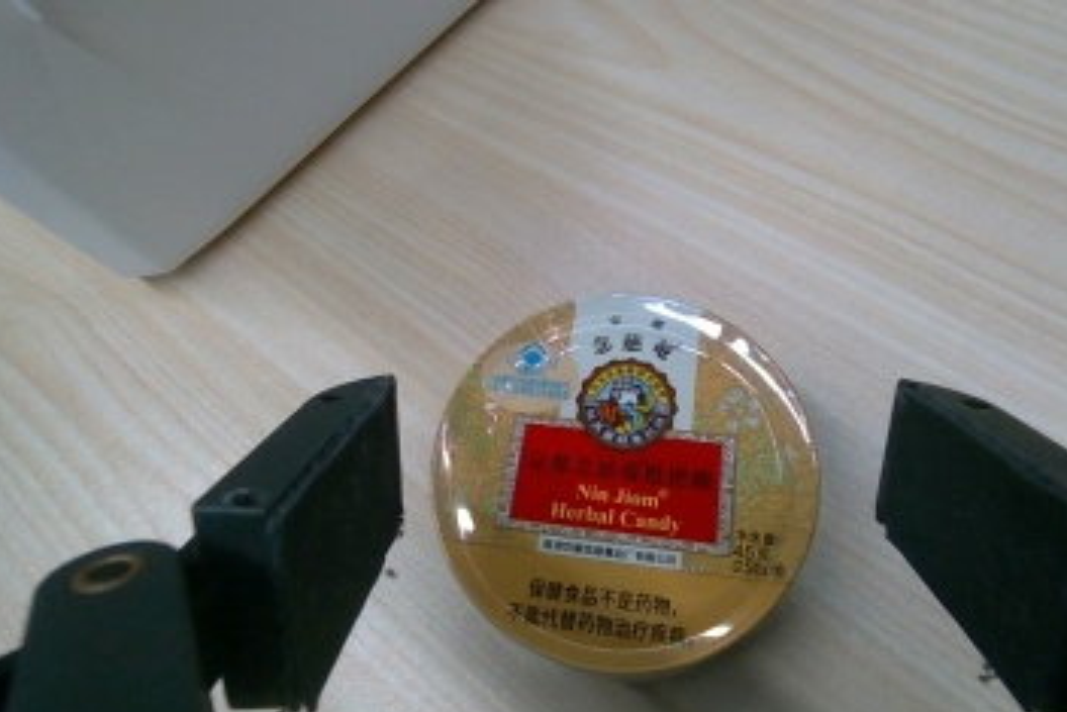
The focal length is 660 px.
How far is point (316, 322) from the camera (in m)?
0.164
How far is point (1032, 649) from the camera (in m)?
0.070
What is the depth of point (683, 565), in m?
0.111
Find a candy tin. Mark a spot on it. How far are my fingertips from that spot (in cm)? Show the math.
Where the fingertips would meet: pixel (627, 401), depth ≈ 11.2 cm
Candy tin: pixel (625, 477), depth ≈ 11.7 cm
Ahead = object depth - fingertip depth = 11.7 - 11.2 = 0.5 cm
Right of the fingertips ≈ 0.0 cm
Down from the fingertips ≈ 1.4 cm
Total distance = sqrt(ahead^2 + right^2 + down^2) = sqrt(0.5^2 + 0.0^2 + 1.4^2) = 1.5 cm
